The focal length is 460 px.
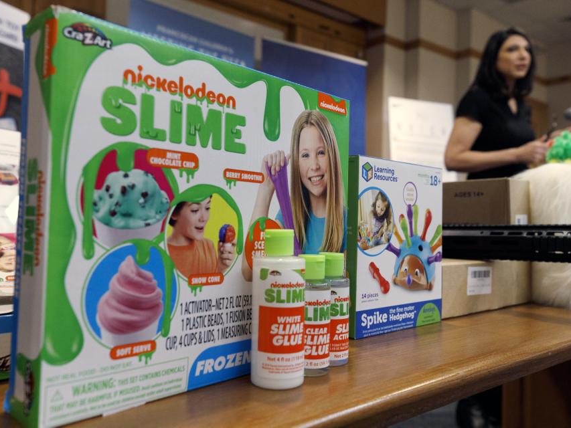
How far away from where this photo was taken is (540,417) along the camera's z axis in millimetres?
1138

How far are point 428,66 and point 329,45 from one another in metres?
1.10

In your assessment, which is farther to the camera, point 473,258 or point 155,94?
point 473,258

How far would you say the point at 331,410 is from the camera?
16.7 inches

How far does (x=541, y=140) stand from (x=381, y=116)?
2.54 meters

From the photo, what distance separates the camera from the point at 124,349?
1.42 ft

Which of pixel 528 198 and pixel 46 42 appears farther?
pixel 528 198

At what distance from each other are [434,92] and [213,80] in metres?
4.18

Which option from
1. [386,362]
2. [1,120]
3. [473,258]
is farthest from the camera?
[1,120]

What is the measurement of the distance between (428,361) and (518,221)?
0.60 meters

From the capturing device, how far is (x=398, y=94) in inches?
163

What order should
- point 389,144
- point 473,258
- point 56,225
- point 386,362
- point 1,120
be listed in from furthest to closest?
point 389,144 → point 1,120 → point 473,258 → point 386,362 → point 56,225

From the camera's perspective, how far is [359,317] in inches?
27.2

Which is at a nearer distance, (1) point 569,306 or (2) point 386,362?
(2) point 386,362

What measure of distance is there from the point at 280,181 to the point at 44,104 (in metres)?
0.27

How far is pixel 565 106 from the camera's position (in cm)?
543

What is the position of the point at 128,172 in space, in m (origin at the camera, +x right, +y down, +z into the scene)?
(-0.15, -0.04, 0.44)

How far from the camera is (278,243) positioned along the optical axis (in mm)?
500

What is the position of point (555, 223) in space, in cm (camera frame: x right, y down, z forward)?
(59, 2, 100)

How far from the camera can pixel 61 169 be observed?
1.31 feet

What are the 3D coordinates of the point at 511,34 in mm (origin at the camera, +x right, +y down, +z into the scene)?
(921, -732, 1865)

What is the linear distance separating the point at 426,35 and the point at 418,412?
14.1 feet

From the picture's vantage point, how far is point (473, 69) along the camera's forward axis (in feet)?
14.7
